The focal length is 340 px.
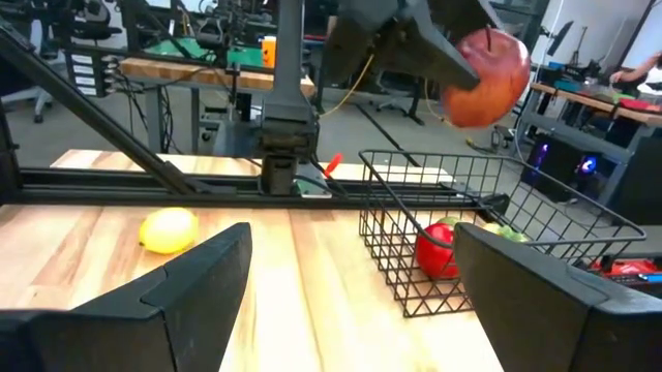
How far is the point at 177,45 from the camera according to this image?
1522 millimetres

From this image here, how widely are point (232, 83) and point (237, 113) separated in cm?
100.8

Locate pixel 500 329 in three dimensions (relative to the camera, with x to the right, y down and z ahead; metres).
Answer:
(0.043, 0.037, 0.085)

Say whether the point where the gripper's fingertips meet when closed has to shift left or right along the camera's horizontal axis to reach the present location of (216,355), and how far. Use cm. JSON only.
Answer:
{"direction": "left", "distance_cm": 3.8}

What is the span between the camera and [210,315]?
77mm

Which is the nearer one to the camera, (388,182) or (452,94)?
(452,94)

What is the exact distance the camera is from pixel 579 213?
105.69 inches

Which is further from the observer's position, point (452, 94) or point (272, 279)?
point (272, 279)

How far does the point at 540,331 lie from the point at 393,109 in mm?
4757

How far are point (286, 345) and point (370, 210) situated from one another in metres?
0.285

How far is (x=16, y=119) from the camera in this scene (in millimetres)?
2772

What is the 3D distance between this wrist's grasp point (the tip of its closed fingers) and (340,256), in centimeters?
35.0

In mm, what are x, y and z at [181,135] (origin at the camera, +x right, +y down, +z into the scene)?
(-1070, -351, 2426)

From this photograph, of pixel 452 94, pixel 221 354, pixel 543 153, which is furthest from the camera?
pixel 543 153

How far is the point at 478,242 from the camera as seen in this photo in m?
0.093

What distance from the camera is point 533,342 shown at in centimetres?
7.3

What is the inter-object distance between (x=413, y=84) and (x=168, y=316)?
4462 millimetres

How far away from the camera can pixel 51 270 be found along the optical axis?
0.351 meters

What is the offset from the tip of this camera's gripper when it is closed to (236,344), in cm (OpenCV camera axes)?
(-9.7, 12.9, 20.0)

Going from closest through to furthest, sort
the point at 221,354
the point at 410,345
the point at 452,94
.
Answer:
the point at 221,354, the point at 452,94, the point at 410,345

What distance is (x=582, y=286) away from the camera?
6.5 centimetres

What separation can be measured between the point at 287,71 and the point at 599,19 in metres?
4.417

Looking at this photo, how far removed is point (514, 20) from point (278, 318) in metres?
4.935

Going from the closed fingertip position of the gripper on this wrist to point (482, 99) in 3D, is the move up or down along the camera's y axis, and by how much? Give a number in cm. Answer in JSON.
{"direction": "up", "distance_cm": 8.3}

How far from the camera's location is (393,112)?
4618 millimetres

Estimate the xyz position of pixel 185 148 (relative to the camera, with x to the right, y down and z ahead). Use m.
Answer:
(-1.038, -0.261, 2.422)

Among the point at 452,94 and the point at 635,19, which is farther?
the point at 635,19
